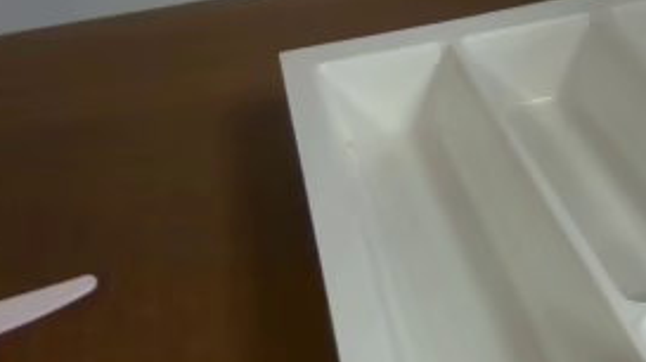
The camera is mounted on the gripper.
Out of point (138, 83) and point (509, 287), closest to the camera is point (509, 287).
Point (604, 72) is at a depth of 395 millimetres.
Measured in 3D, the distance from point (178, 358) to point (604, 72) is 254 millimetres.
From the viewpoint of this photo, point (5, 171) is 462 millimetres away.
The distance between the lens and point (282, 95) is 485 millimetres.
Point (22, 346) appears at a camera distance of 349 millimetres.
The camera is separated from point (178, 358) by 330 millimetres.
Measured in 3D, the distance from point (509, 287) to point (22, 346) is 213 millimetres.
